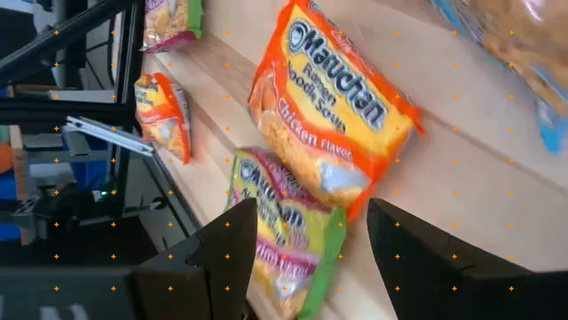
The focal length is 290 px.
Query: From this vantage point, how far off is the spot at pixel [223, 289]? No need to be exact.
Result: Maybe 3in.
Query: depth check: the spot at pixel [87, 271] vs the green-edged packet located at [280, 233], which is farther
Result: I'd go with the green-edged packet located at [280, 233].
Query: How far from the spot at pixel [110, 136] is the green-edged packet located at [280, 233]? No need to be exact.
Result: That's roughly 17in.
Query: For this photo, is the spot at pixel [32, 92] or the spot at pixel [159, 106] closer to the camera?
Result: The spot at pixel [159, 106] is in front.
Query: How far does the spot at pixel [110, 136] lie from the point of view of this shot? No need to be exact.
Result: The camera is 20in from the spot at pixel [110, 136].
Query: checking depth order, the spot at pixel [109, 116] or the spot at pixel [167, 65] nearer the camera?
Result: The spot at pixel [167, 65] is closer.
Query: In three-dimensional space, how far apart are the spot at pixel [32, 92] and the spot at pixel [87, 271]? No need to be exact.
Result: About 23in apart.
